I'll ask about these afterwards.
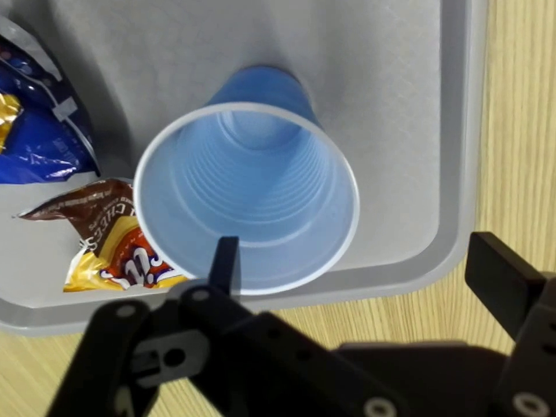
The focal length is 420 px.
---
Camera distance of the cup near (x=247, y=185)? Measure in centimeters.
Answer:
24.7
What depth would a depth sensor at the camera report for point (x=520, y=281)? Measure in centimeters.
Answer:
12.4
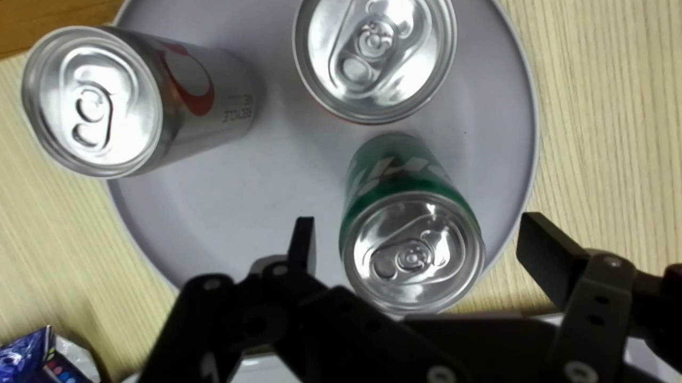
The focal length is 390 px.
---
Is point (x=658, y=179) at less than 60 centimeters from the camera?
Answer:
Yep.
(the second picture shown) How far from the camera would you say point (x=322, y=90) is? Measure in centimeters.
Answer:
13.6
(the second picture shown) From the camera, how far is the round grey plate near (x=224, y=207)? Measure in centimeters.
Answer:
26.0
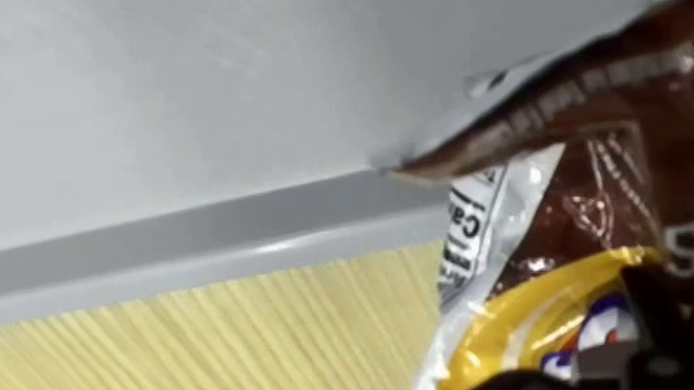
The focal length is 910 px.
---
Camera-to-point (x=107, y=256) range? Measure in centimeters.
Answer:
30.9
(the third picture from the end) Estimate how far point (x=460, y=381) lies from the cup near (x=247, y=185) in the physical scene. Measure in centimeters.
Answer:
17.8
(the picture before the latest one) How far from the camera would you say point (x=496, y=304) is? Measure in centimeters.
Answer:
27.1
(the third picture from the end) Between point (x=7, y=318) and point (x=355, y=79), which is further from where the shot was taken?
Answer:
point (x=7, y=318)
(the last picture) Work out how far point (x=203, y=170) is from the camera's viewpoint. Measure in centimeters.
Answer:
29.0
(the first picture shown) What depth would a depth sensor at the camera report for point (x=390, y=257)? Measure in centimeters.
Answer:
33.4
